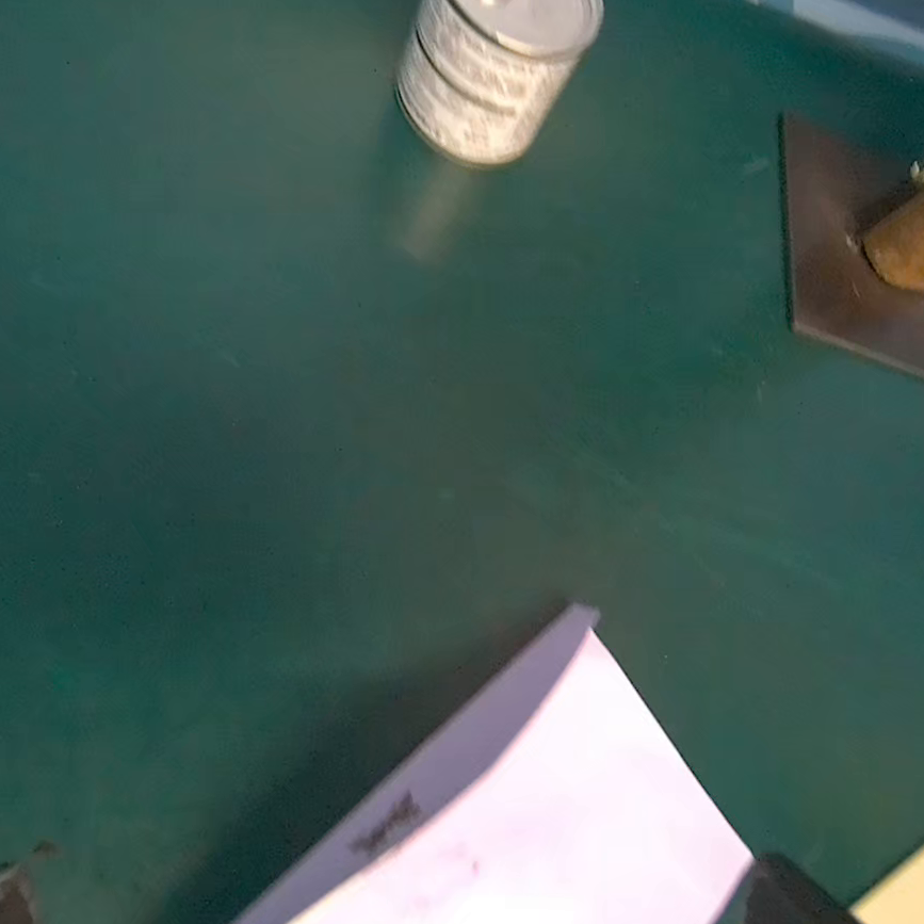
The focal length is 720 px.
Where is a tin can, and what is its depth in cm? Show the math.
Pixel: (505, 29)
Edges: (416, 14), (579, 59)
Size in pixels = √((579 − 416)² + (59 − 14)²) = 169 px
Real size ≈ 6.7 cm
Depth = focal length × real size / size in pixels = 720 × 6.7 / 169 = 28.5 cm
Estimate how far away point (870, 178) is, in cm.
40.3
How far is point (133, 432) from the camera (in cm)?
25.2
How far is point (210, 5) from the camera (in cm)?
31.8
